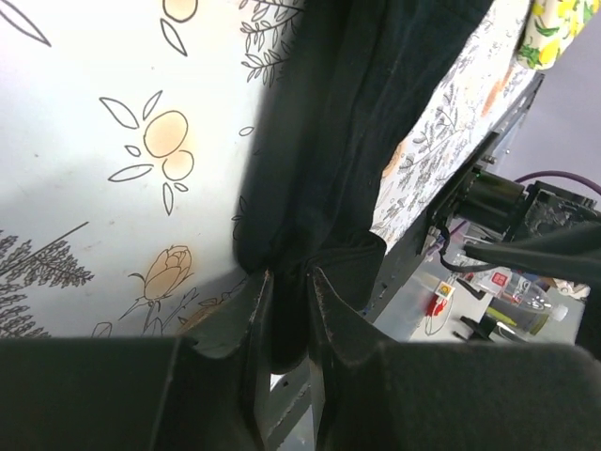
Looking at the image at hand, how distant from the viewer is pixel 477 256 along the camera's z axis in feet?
0.46

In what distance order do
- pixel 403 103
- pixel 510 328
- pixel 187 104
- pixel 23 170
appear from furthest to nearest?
pixel 510 328, pixel 403 103, pixel 187 104, pixel 23 170

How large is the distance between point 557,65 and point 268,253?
63.3 cm

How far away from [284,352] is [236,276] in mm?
34

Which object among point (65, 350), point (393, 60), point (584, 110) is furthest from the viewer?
point (584, 110)

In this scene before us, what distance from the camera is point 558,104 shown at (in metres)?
0.58

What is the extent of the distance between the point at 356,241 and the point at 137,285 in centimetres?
9.9

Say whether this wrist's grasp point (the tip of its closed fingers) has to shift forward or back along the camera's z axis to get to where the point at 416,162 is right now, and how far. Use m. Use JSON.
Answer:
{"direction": "forward", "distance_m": 0.115}

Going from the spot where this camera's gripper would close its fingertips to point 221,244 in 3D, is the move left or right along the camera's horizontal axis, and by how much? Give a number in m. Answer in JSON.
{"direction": "left", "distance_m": 0.024}

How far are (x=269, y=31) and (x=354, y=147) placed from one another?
0.152 ft

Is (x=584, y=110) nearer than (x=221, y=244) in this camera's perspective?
No

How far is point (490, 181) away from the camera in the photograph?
0.41 meters

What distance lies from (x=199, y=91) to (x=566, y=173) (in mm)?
725

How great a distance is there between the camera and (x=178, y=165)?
98 millimetres

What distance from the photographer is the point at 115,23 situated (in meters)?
0.07

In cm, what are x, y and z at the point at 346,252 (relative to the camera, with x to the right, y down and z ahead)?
(2.3, 1.0, 16.3)

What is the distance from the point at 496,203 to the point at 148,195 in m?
0.41

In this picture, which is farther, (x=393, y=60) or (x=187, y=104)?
(x=393, y=60)

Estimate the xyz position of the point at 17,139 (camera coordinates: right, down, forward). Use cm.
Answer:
(-5.0, -1.6, 6.6)

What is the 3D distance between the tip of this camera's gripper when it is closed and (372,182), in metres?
0.05

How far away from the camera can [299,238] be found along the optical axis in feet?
0.43

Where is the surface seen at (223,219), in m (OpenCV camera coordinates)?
(-0.023, -0.003, 0.123)

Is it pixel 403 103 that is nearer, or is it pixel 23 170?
pixel 23 170

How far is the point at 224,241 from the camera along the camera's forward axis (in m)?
0.13

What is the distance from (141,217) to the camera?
96 mm

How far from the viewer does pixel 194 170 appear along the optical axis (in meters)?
0.10

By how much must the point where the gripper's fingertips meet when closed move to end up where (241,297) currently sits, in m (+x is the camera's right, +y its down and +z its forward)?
(-0.013, 0.002, -0.044)
